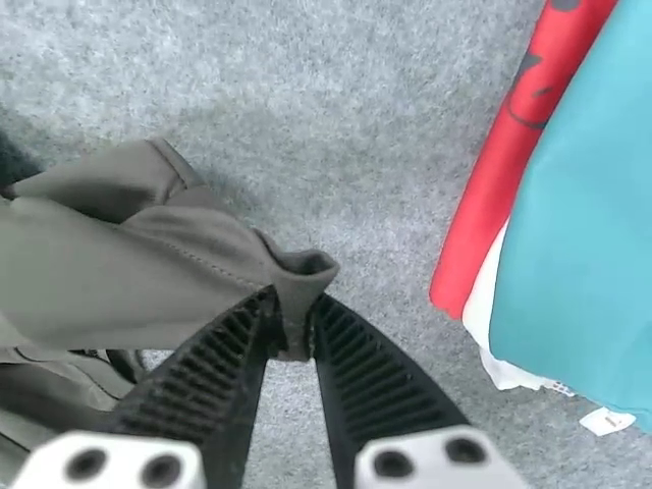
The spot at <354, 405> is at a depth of 9.1 cm.
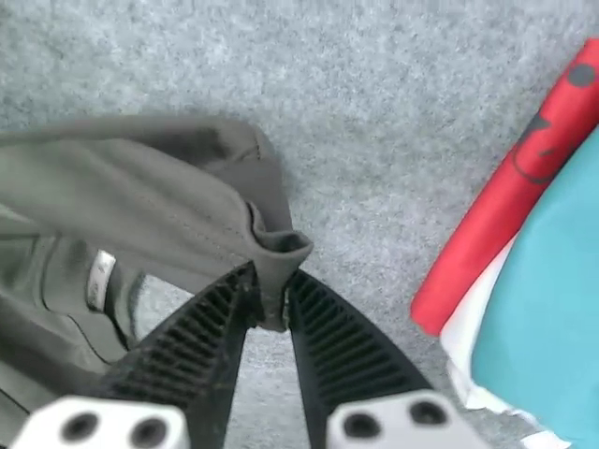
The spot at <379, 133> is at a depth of 19.7 cm.
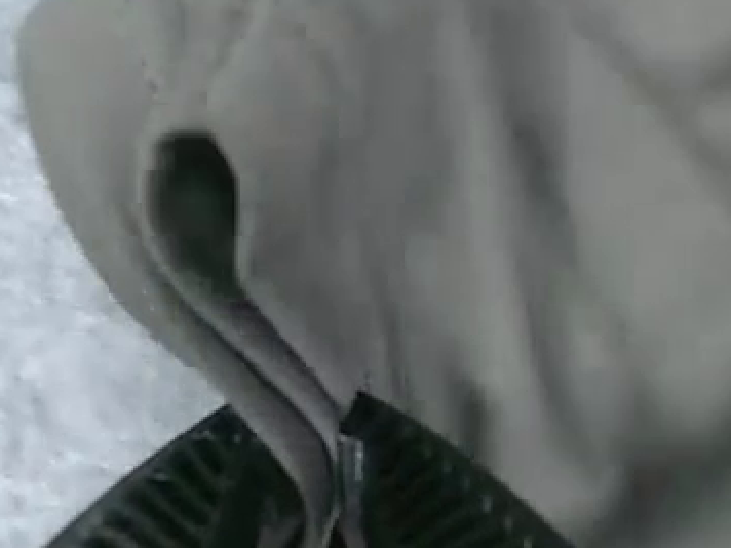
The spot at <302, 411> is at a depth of 12.6 cm.
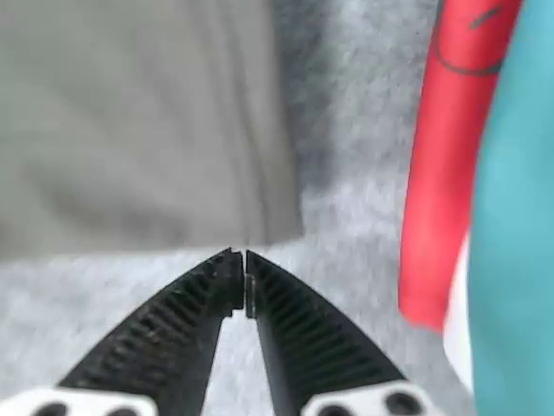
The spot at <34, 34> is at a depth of 12.7 cm.
